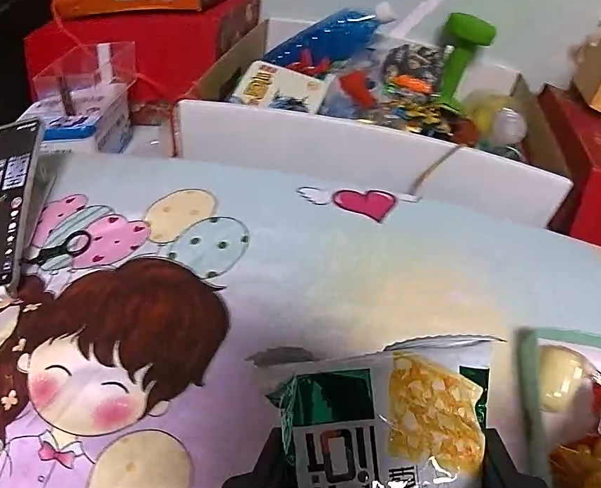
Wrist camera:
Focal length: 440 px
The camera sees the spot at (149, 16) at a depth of 478 mm.
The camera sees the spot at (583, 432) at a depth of 234 mm.
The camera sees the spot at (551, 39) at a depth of 544 mm.
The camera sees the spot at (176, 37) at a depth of 485 mm.
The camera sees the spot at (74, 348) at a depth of 260 mm.
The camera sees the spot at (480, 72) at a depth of 611 mm.
